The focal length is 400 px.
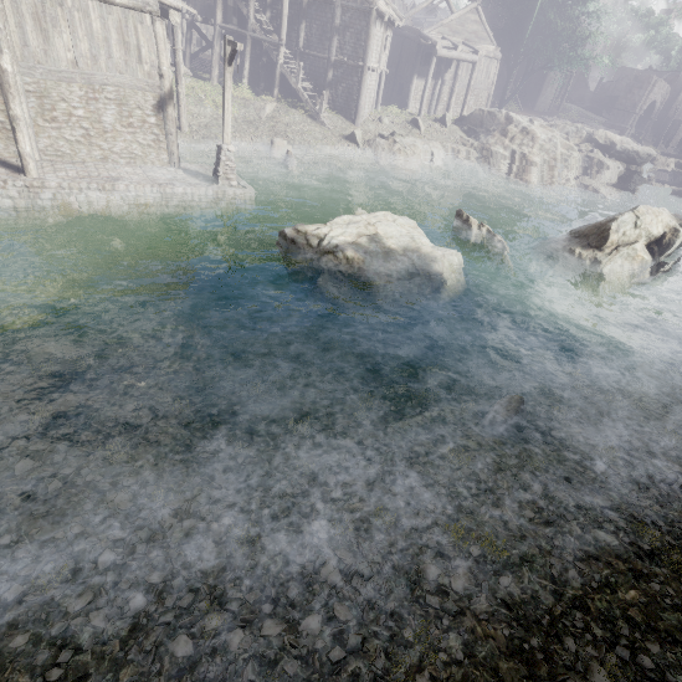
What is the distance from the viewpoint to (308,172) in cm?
2221

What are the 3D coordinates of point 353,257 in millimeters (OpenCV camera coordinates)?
(406, -2592, 12439)

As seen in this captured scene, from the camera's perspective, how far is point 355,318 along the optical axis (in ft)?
39.6

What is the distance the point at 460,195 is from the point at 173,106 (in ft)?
54.4

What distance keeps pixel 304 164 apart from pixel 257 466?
19899mm

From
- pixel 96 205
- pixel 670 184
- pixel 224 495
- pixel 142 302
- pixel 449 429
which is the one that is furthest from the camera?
pixel 670 184

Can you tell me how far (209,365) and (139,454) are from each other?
2.71 metres

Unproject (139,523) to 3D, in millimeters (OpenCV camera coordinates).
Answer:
(-2939, 2678, 5910)

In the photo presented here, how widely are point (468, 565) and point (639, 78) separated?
6248 cm

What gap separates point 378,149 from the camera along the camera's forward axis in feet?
86.9

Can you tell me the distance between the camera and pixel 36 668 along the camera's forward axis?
14.1ft

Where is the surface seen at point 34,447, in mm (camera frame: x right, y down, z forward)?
(-5170, 1809, 6904)

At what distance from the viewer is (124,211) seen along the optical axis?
15197 mm

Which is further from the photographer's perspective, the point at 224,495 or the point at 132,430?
the point at 132,430

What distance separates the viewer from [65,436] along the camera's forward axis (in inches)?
284

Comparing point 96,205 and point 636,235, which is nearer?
point 96,205

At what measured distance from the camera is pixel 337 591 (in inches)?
202

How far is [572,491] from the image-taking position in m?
6.89

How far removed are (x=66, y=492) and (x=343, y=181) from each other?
65.7 feet

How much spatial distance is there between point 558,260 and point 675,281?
7.98 m

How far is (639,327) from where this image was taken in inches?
571

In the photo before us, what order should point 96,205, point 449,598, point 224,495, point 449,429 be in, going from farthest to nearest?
point 96,205
point 449,429
point 224,495
point 449,598
